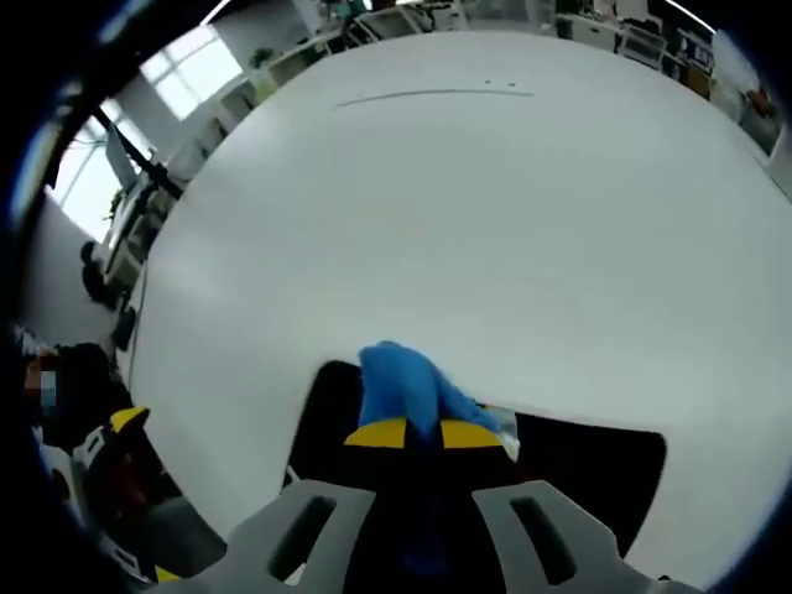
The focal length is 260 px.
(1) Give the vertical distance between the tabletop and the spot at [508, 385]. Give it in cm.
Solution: 0.0 cm.
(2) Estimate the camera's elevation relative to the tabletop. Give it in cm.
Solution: 15.0 cm.
